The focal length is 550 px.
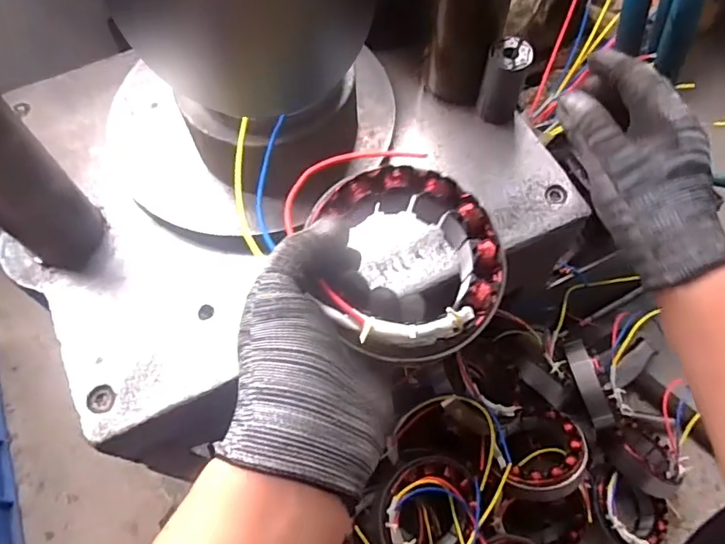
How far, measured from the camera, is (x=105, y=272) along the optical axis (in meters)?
0.482

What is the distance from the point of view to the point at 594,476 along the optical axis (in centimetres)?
75.7

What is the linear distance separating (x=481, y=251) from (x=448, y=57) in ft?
0.872

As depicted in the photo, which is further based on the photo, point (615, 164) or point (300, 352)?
point (615, 164)

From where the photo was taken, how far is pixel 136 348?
1.467 feet

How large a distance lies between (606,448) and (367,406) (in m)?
0.625

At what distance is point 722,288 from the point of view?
1.049ft

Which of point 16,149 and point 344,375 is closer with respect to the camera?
point 344,375

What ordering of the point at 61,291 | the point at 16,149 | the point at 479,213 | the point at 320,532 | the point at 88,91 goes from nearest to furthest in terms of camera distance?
1. the point at 320,532
2. the point at 479,213
3. the point at 16,149
4. the point at 61,291
5. the point at 88,91

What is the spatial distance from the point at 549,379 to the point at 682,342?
36.5 centimetres

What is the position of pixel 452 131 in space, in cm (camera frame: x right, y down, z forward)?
(8.7, -13.6, 53.5)

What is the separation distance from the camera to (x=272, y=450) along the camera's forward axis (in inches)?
9.27

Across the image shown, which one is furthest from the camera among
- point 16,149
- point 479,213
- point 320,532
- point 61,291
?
point 61,291

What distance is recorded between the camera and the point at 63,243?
0.471m

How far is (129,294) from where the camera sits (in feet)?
1.557

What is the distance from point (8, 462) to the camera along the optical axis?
831mm

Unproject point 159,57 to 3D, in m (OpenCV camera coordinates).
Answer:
(-0.134, -0.142, 0.365)

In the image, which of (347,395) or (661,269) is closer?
(347,395)

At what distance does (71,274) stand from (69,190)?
3.16 inches

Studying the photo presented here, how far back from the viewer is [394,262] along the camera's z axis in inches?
18.79

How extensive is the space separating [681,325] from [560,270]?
0.333 meters

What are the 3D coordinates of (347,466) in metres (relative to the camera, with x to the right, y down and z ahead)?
(-0.007, 0.088, 0.250)

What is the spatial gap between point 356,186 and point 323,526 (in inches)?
7.23
